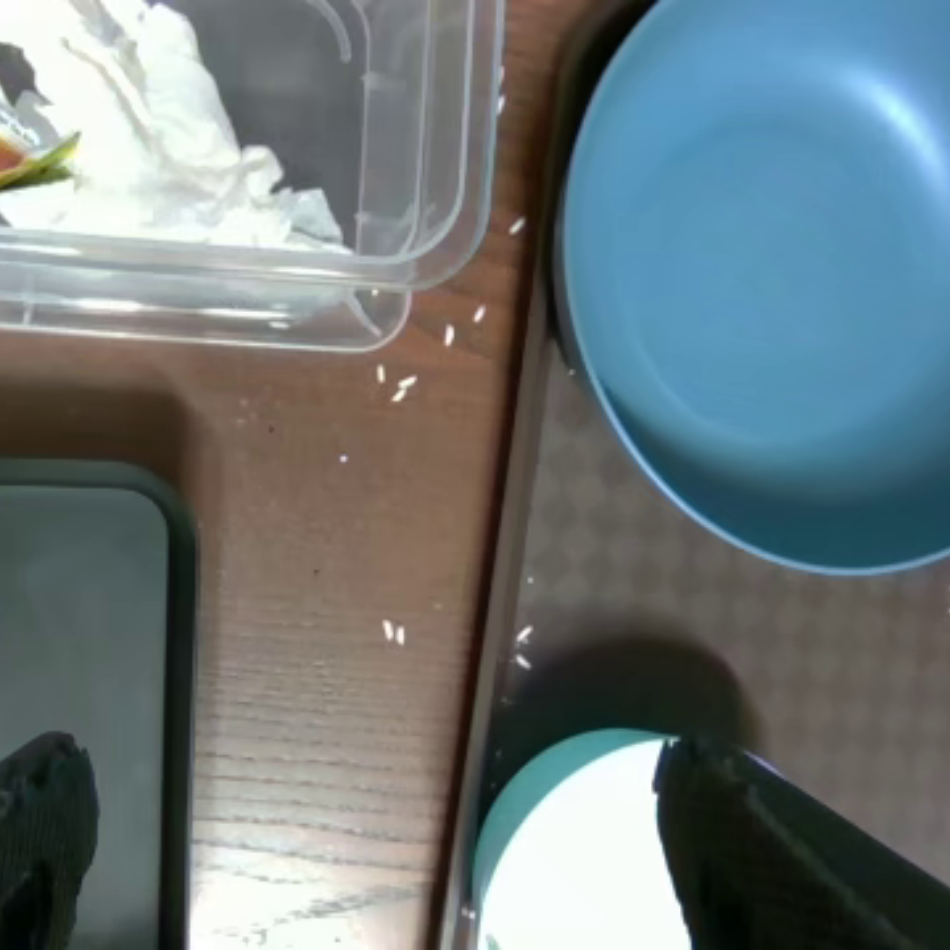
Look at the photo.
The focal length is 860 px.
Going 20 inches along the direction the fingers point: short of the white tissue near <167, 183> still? no
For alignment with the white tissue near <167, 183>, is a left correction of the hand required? yes
